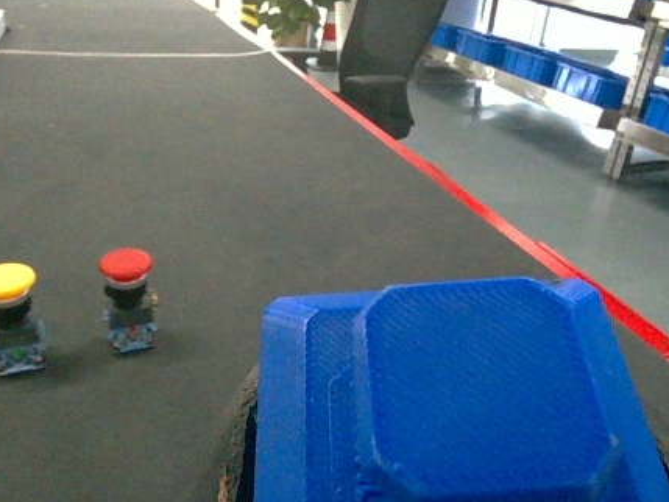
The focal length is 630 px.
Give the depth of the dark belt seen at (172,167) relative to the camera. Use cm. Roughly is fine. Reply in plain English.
The dark belt seen at (172,167) appears at a camera distance of 86 centimetres.
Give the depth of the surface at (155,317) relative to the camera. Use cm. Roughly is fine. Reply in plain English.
The surface at (155,317) appears at a camera distance of 55 centimetres.
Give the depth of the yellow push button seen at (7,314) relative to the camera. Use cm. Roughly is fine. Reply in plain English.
The yellow push button seen at (7,314) appears at a camera distance of 45 centimetres.
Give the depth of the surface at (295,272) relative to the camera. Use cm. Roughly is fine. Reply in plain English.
The surface at (295,272) appears at a camera distance of 65 centimetres.
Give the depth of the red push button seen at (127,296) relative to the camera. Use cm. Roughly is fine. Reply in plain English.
The red push button seen at (127,296) appears at a camera distance of 48 centimetres.
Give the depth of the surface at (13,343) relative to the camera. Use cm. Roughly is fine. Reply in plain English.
The surface at (13,343) appears at a camera distance of 46 centimetres.
